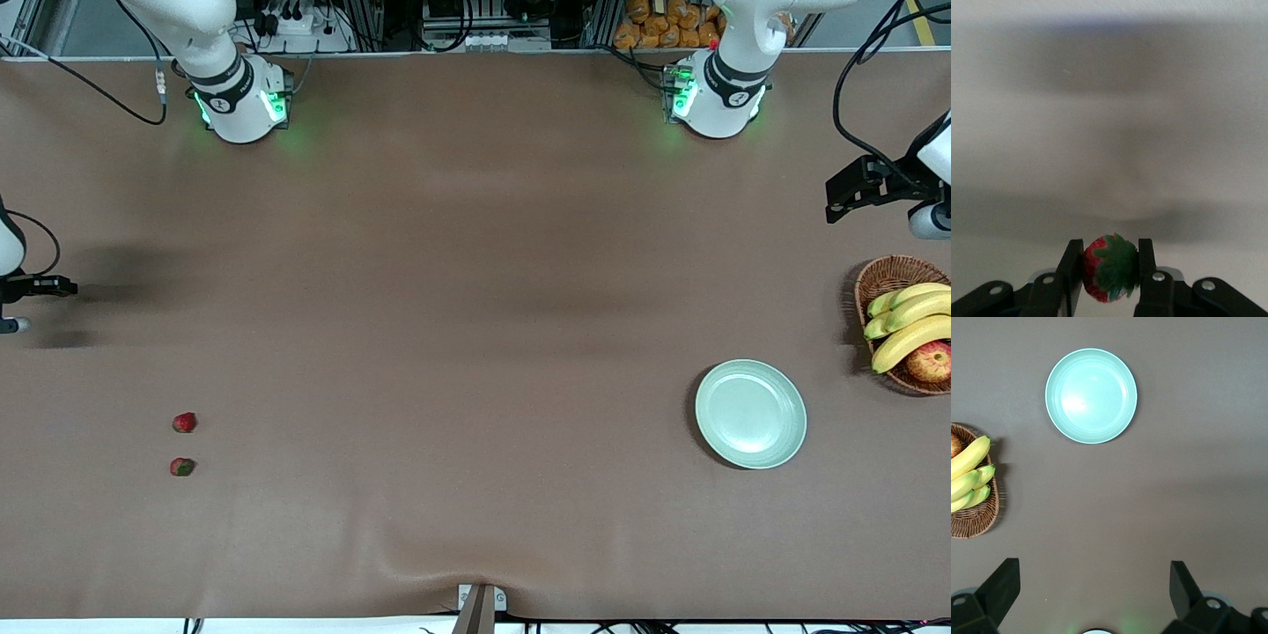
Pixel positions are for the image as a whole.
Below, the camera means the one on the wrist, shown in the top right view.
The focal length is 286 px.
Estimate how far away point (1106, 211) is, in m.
0.163
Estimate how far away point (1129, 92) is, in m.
0.133
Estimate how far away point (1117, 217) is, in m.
0.164
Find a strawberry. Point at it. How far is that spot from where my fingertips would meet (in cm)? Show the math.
Where the fingertips would meet: at (1110, 253), depth: about 16.4 cm
Strawberry: at (1111, 268), depth: about 13.1 cm
Forward = object depth - fingertip depth = 13.1 - 16.4 = -3.3 cm
Right of the fingertips: about 0.2 cm
Down from the fingertips: about -0.5 cm
Distance = sqrt(forward^2 + right^2 + down^2) = sqrt((-3.3)^2 + 0.2^2 + (-0.5)^2) = 3.3 cm
